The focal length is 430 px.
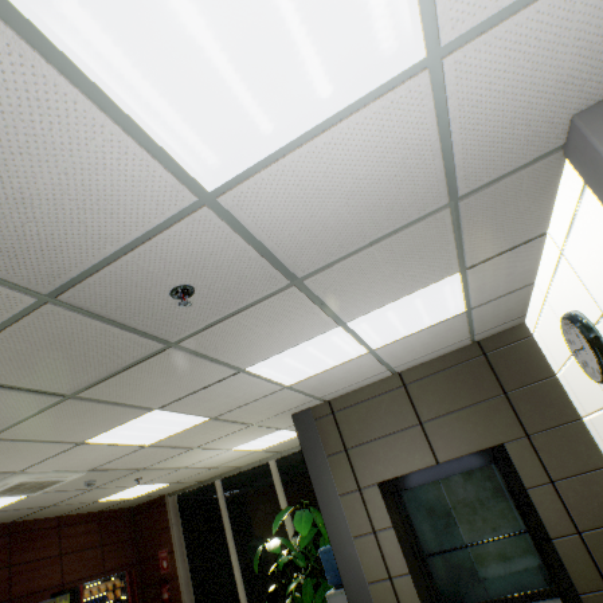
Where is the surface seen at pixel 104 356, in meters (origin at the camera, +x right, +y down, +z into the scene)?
(-1.33, 0.38, 2.78)

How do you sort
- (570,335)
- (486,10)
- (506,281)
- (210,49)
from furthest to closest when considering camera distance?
1. (506,281)
2. (570,335)
3. (486,10)
4. (210,49)

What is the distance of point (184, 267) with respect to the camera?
7.30ft

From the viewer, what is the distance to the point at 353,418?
18.4 feet

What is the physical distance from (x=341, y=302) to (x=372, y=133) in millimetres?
1530

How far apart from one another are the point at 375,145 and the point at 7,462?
4.59 meters

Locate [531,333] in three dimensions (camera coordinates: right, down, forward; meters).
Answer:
(2.64, 0.40, 5.20)

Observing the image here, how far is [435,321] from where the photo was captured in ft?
14.0

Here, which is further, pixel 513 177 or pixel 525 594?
pixel 525 594

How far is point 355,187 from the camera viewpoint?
212 centimetres

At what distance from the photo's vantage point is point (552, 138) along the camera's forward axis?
7.55ft

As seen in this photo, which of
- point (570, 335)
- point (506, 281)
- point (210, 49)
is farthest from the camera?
point (506, 281)

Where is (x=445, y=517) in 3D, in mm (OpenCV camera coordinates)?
(2344, 3579, 7073)

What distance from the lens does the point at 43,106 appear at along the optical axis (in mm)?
1297

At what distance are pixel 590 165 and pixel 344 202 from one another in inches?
46.4

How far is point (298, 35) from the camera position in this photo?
4.58ft

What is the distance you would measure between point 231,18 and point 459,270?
2608 millimetres

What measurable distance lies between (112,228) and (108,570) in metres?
9.14

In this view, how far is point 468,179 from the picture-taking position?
2.37m

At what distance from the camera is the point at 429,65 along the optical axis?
1.68m

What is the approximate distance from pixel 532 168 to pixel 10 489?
19.9 feet

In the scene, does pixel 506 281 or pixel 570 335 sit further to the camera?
pixel 506 281

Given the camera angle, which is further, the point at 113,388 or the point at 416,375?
the point at 416,375
